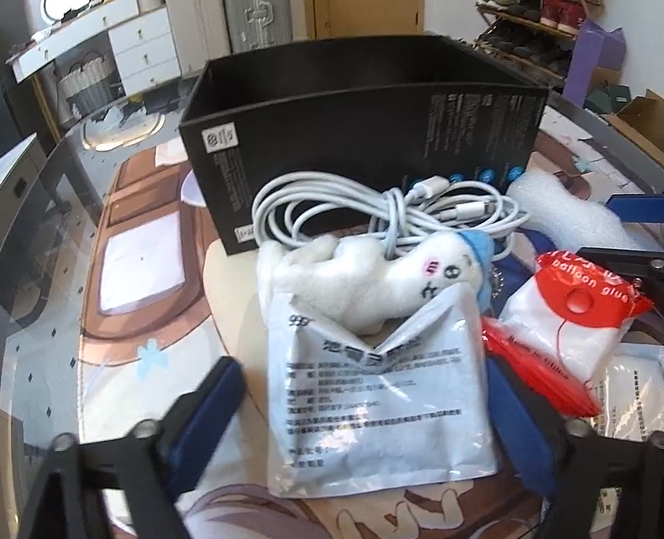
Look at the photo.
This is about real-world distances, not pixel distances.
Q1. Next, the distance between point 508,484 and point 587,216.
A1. 139 mm

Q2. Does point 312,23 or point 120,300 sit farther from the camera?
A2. point 312,23

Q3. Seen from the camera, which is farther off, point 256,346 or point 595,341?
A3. point 256,346

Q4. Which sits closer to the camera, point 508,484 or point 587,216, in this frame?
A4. point 508,484

